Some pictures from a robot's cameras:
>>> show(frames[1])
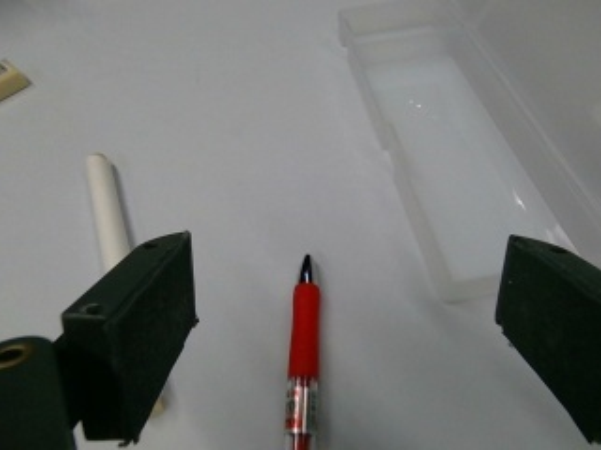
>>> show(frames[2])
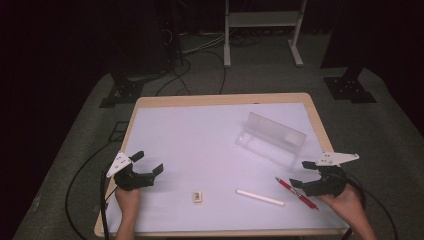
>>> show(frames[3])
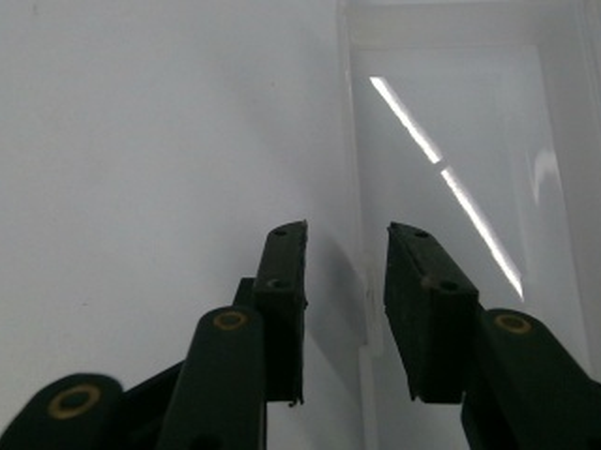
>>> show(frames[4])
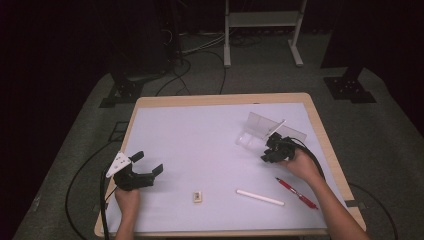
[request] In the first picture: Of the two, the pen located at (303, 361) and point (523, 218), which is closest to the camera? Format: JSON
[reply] {"value": "pen located at (303, 361)"}
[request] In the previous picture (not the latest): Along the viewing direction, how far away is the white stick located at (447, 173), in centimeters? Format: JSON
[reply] {"value_cm": 12.9}
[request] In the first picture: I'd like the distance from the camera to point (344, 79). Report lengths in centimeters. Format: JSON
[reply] {"value_cm": 26.4}
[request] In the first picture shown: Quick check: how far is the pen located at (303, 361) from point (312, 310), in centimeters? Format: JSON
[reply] {"value_cm": 2.2}
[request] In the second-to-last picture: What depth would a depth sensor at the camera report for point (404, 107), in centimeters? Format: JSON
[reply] {"value_cm": 13.3}
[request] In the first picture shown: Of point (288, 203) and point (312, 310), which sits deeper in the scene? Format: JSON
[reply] {"value": "point (288, 203)"}
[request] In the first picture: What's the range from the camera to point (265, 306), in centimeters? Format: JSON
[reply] {"value_cm": 18.0}
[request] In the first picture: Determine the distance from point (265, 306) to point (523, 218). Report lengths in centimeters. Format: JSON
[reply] {"value_cm": 13.0}
